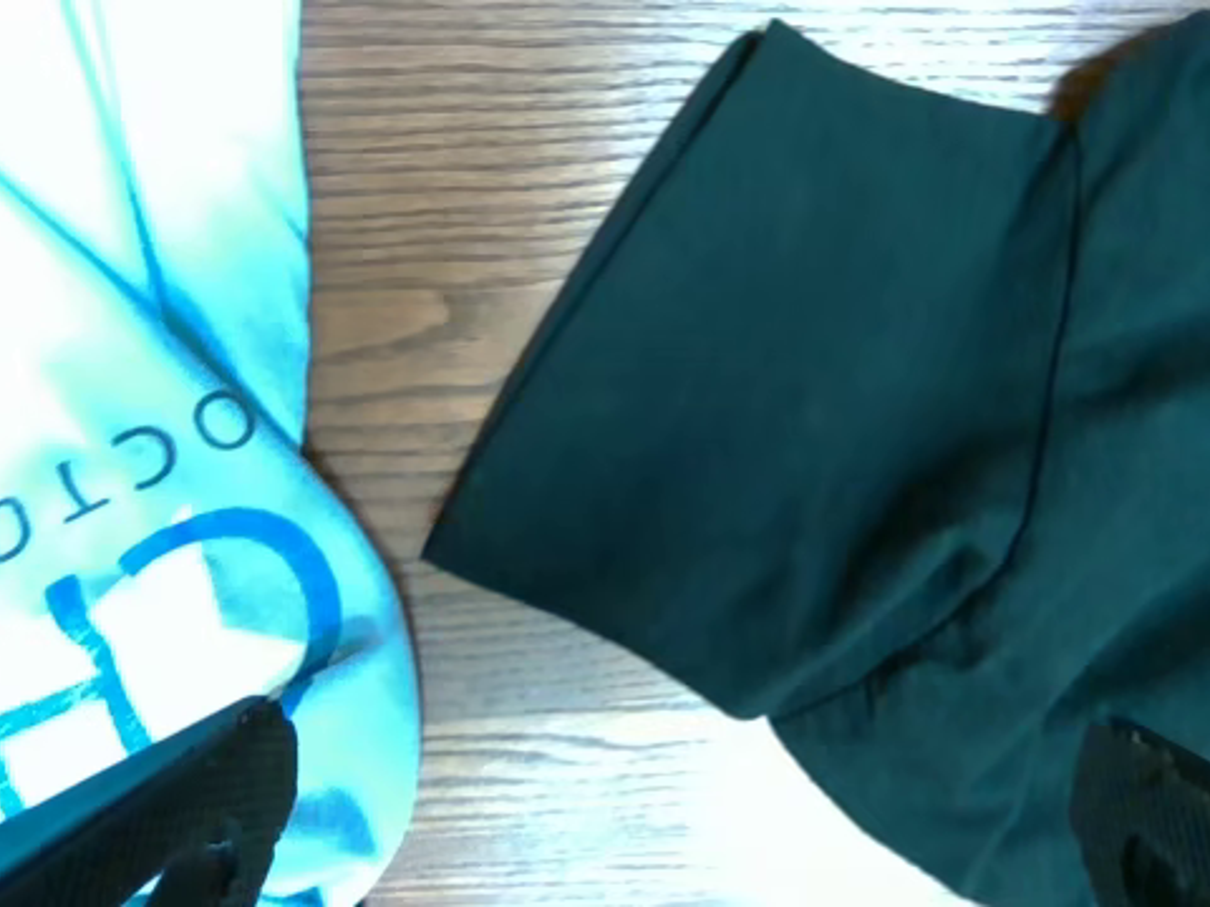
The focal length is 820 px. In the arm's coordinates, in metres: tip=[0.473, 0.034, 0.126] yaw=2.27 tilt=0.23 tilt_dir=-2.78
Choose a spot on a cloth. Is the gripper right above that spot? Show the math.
Cloth: pixel (984, 449)
Spot straight below the gripper: (648, 468)
Offset right in the picture ≈ 0.086 m
Offset up in the picture ≈ 0.007 m
Picture right, in the arm's axes = (cos(yaw), sin(yaw)) = (cos(2.27), sin(2.27)) = (-0.644, 0.765)
Picture up, in the arm's axes = (-sin(yaw), cos(yaw)) = (-0.765, -0.644)
Move = offset right × picture right + offset up × picture up = 0.086 × (-0.644, 0.765) + 0.007 × (-0.765, -0.644) = (-0.061, 0.061) m
Goal = tip + move = (0.473, 0.034) + (-0.061, 0.061) = (0.412, 0.095) m
Length of the move = √((-0.061)² + 0.061²) = 0.086 m
Lined up (within 0.02 m)? 0.086 ≥ 0.02, so no
